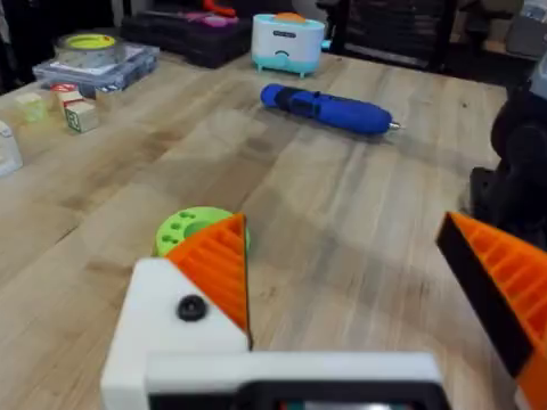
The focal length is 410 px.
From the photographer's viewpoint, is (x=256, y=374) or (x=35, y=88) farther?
(x=35, y=88)

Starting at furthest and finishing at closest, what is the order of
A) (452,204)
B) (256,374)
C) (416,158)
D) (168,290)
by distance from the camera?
(416,158), (452,204), (168,290), (256,374)

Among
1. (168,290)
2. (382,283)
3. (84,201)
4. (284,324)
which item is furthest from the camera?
(84,201)

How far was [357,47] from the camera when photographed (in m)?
1.734

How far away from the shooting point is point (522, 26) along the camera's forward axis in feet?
4.893

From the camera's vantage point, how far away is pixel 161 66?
78.7 centimetres

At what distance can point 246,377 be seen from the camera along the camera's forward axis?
3.87 inches

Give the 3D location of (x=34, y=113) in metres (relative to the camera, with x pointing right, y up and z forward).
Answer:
(-0.336, 0.129, 0.565)

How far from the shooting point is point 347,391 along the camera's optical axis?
9.5 centimetres

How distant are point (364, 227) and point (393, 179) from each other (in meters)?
0.115

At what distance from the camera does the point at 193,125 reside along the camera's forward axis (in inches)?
23.87

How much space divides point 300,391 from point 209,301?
0.047 meters

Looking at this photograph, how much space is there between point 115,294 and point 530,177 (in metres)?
0.397

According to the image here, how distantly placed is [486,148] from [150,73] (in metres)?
0.576

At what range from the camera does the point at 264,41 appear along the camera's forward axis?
778mm

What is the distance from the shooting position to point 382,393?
92 millimetres

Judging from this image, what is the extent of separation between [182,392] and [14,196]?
1.405ft

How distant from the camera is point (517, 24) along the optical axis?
1.496 metres

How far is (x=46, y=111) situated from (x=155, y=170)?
0.217 meters

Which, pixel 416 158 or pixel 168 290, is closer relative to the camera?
pixel 168 290

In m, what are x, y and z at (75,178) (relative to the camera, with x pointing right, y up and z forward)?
(-0.232, 0.031, 0.474)

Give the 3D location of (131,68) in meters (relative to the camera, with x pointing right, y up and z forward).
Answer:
(-0.241, 0.231, 0.692)

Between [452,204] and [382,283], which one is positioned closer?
[382,283]
